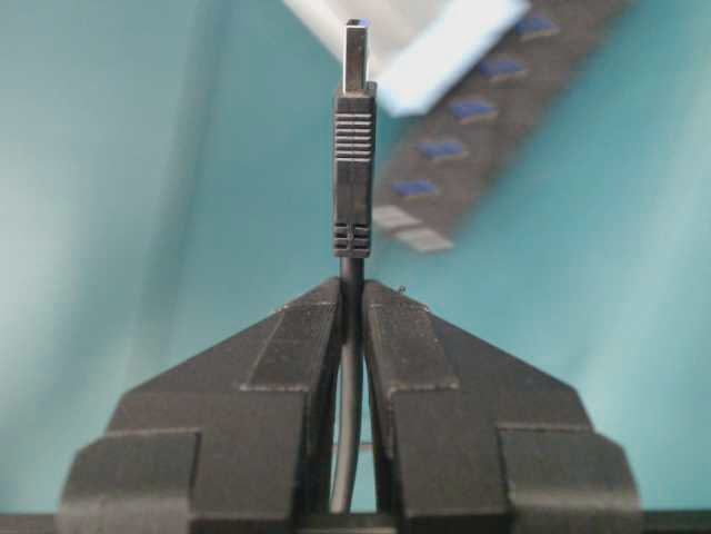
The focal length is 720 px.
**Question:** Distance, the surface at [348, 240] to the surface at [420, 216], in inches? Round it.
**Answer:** 8 inches

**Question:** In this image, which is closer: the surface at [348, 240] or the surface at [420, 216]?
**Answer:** the surface at [348, 240]

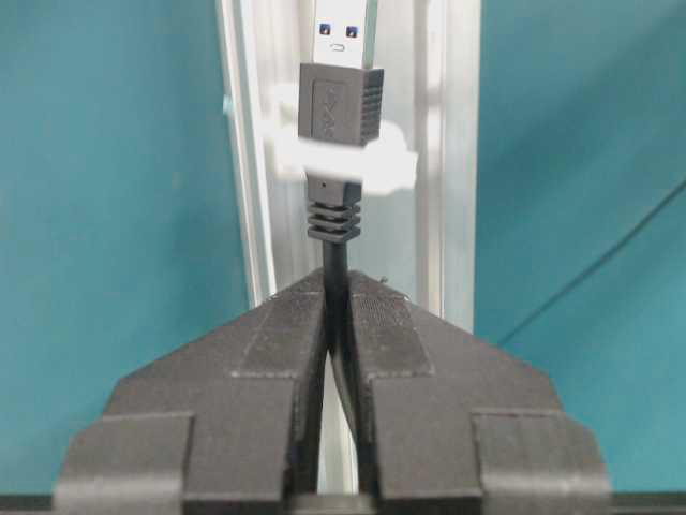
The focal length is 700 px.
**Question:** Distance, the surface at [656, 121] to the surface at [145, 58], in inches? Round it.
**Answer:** 7 inches

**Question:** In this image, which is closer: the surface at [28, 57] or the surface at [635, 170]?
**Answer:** the surface at [28, 57]

